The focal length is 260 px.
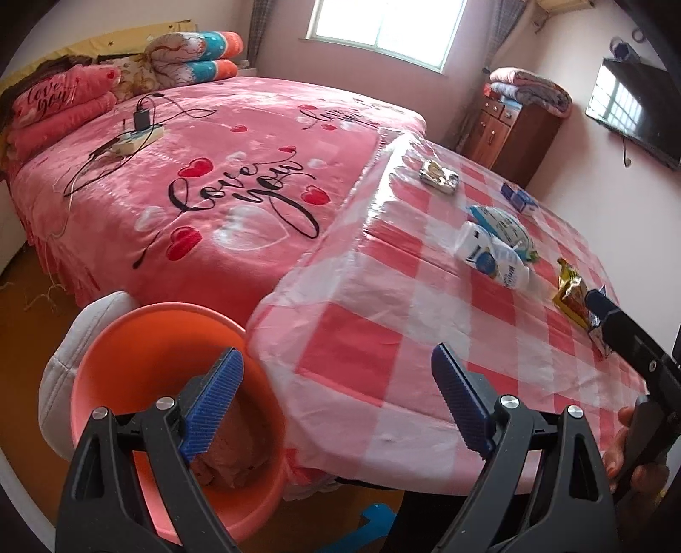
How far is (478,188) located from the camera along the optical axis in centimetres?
39.1

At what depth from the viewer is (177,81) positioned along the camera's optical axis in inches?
41.51

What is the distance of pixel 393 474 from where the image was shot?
0.113 metres

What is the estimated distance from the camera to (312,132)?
662 millimetres

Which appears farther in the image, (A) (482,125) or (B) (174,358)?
(A) (482,125)

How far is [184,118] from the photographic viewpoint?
2.157 ft

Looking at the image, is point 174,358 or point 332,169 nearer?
point 174,358

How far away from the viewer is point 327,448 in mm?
118

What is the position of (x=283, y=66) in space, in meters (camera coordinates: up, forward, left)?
(2.259, 2.064, 0.561)

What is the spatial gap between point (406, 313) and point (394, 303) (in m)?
0.012

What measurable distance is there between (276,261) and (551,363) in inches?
13.00

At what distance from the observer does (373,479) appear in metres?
0.113

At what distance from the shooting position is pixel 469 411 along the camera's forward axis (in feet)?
0.234

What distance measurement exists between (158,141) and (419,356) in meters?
0.786

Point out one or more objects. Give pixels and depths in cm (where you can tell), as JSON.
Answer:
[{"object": "white cushion", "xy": [72, 340]}, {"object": "pink blanket", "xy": [238, 170], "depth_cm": 46.1}, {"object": "wooden dresser", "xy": [519, 128], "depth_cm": 111.0}, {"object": "orange bucket", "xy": [141, 340], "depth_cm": 20.6}]

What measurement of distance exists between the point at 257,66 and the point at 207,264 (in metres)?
3.027

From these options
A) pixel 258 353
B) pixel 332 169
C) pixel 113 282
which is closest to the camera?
pixel 258 353

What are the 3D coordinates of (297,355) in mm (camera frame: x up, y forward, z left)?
(-47, 152, 24)
